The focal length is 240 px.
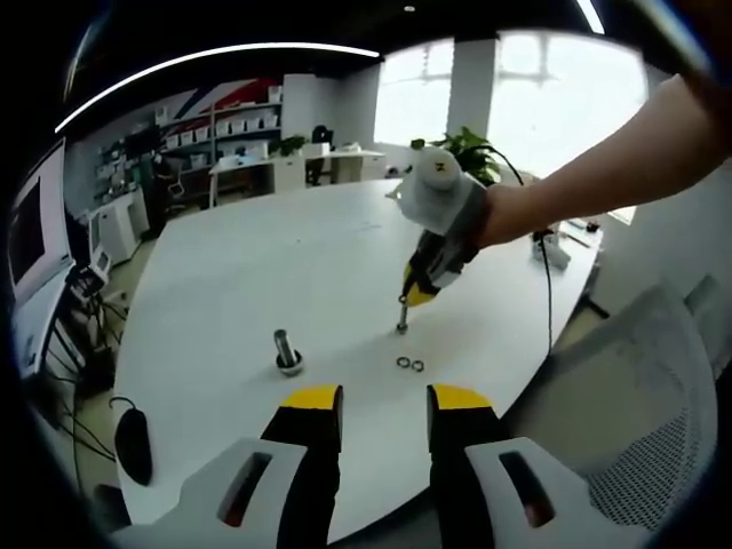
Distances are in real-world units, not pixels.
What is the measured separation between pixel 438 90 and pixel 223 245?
3466 millimetres

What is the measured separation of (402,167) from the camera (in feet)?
11.881

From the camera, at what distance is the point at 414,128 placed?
3.160 m

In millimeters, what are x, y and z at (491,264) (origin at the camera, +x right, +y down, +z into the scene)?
(280, -39, 575)

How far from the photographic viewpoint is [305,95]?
394.7 cm

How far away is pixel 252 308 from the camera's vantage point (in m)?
0.378

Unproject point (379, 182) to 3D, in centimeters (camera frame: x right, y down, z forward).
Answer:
(-1.4, -55.1, 129.0)

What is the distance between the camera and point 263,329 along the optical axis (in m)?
0.342

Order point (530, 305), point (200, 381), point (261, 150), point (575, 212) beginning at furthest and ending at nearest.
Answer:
1. point (261, 150)
2. point (530, 305)
3. point (200, 381)
4. point (575, 212)

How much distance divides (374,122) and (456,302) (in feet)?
14.579

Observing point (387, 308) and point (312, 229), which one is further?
point (312, 229)

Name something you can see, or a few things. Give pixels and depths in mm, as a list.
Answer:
- washer [402,329]: 362 mm

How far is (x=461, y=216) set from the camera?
0.690 feet

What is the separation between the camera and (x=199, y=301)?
374 mm

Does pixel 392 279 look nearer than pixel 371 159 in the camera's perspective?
Yes

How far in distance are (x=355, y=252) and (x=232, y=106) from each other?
5.347m

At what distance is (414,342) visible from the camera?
0.349 m

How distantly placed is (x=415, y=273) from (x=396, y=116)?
13.348ft
